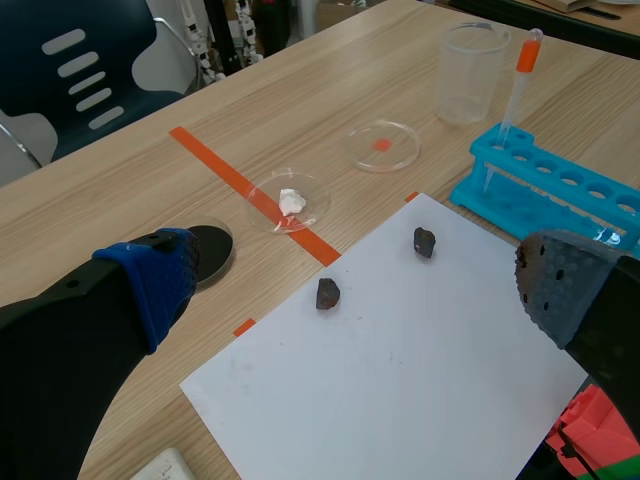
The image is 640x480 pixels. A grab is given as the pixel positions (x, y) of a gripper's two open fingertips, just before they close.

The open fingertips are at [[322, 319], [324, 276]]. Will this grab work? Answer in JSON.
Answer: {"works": true}

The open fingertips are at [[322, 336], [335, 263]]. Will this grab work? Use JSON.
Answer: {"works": true}

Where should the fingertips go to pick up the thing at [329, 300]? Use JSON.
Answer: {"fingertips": [[307, 293], [351, 301]]}

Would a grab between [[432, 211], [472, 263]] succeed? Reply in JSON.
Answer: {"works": false, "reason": "misses"}

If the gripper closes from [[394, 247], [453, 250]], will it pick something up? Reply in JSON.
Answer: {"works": true}

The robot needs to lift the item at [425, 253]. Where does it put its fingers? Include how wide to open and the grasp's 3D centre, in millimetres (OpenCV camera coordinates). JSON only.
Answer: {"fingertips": [[402, 247], [445, 247]], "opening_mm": 39, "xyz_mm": [94, 1, 368]}

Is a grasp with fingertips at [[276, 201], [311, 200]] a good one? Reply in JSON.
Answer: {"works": true}

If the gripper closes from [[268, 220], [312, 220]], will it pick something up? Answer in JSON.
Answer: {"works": false, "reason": "slips"}

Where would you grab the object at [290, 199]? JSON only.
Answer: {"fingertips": [[271, 205], [314, 205]]}

